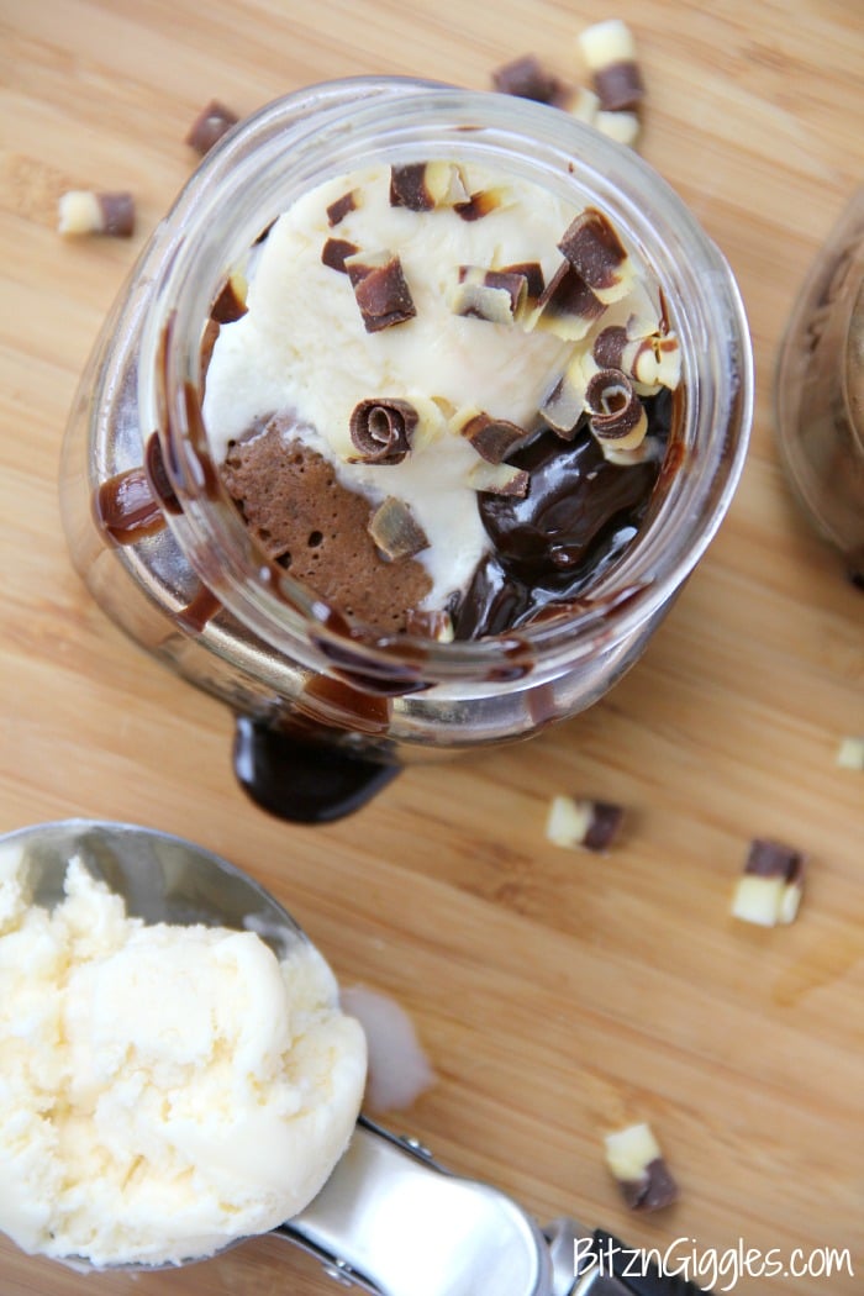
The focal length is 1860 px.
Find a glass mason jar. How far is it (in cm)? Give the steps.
Location: (216, 565)
Edges: (237, 773), (548, 109)
Apparent span = √((548 − 237)² + (773 − 109)²) = 733 px
Physical span ≈ 8.5 cm
Distance = focal length × physical span ÷ apparent span = 1860 × 8.5 ÷ 733 = 21.6 cm
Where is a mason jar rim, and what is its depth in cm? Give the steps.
Location: (538, 156)
Edges: (170, 212), (730, 498)
Apparent span = √((730 − 170)² + (498 − 212)²) = 629 px
Physical span ≈ 7.2 cm
Distance = focal length × physical span ÷ apparent span = 1860 × 7.2 ÷ 629 = 21.3 cm
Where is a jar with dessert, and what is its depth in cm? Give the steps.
Location: (404, 432)
Edges: (238, 774), (591, 131)
Apparent span = √((591 − 238)² + (774 − 131)²) = 734 px
Physical span ≈ 8.4 cm
Distance = focal length × physical span ÷ apparent span = 1860 × 8.4 ÷ 734 = 21.3 cm
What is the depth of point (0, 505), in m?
0.255
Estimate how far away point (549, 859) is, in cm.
26.2
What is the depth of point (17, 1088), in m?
0.236
